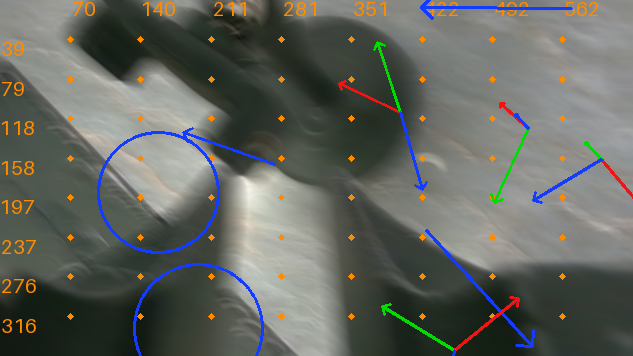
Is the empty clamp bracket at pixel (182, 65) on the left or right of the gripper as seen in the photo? left
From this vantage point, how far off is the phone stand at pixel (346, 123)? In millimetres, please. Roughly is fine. about 314 millimetres
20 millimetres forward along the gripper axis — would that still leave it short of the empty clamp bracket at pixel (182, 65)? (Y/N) Y
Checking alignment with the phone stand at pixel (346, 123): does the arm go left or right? right
